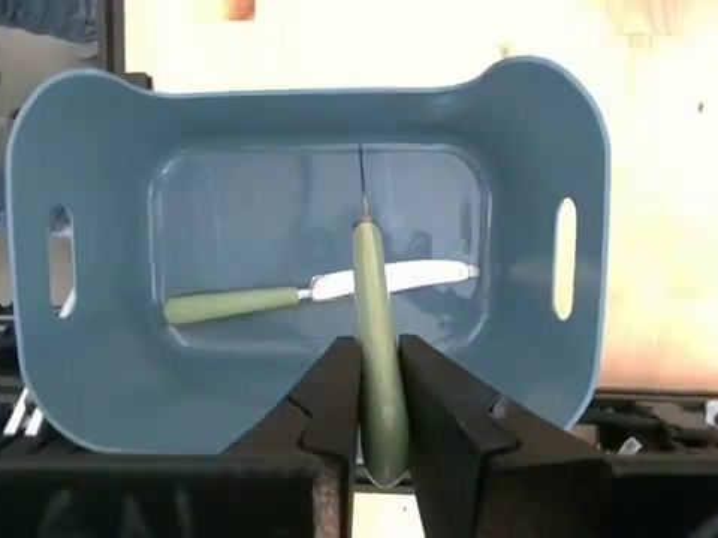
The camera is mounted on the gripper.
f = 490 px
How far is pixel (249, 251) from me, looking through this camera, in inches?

12.8 in

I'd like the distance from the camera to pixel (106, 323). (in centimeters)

27.9 cm

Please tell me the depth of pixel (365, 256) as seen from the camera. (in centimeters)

12.4 cm

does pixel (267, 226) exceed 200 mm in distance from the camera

Yes

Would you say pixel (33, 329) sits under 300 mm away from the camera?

Yes

